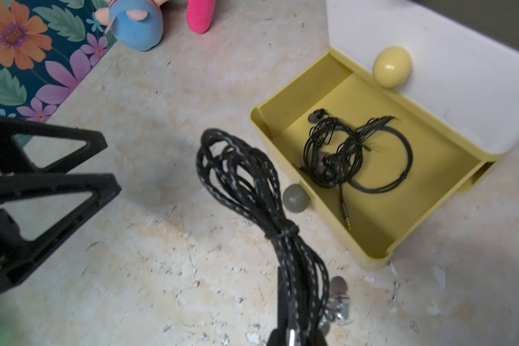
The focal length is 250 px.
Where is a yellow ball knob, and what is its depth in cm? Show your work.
Position in the image: (392, 64)
Opposite edges: (377, 57), (407, 77)
Size in pixels = sqrt((407 - 377)**2 + (77 - 57)**2) = 36 px
True size ~ 2.7 cm
Depth = focal length * true size / size in pixels = 250 * 2.7 / 36 = 18.8 cm
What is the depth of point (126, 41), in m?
0.427
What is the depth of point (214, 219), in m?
0.300
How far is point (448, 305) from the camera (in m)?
0.221
